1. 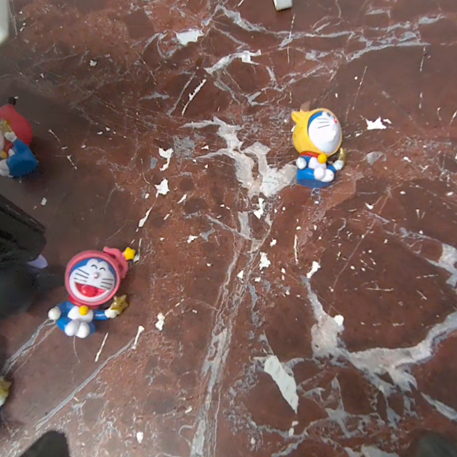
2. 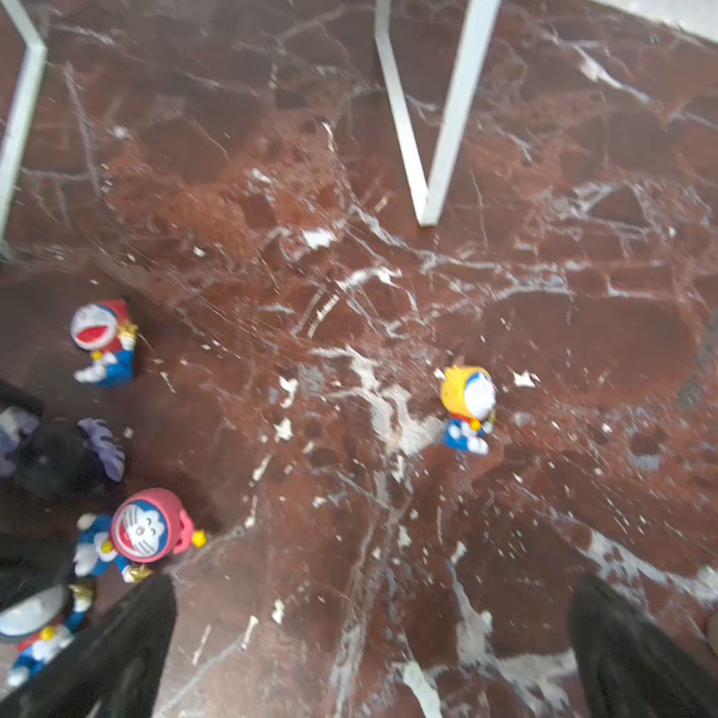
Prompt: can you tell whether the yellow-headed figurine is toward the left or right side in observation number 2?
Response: Right

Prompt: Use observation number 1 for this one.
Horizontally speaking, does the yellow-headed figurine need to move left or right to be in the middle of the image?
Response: Left

